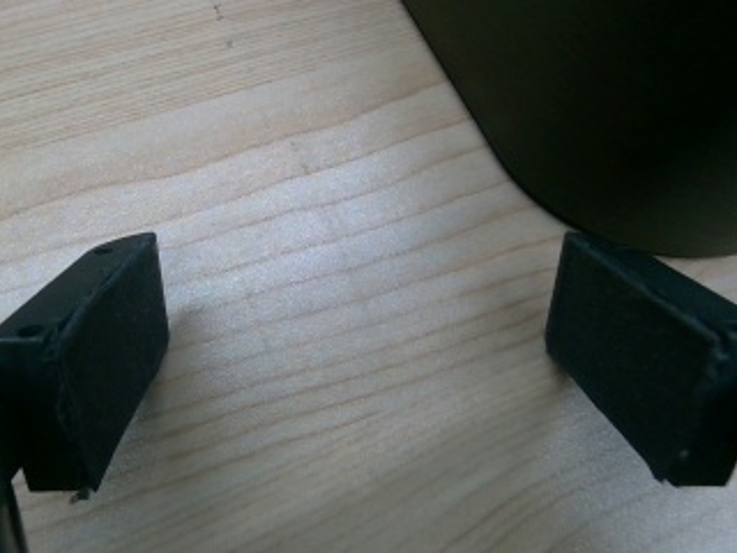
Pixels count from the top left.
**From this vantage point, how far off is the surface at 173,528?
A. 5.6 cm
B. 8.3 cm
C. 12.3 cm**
B

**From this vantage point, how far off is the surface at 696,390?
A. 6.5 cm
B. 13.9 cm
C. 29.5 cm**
A

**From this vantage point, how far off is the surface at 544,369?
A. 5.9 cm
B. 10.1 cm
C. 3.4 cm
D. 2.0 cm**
B

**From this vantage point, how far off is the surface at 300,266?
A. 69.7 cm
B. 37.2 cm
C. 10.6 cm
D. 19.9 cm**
C

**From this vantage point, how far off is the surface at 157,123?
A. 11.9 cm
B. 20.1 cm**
A

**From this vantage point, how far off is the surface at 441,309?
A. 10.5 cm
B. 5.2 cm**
A

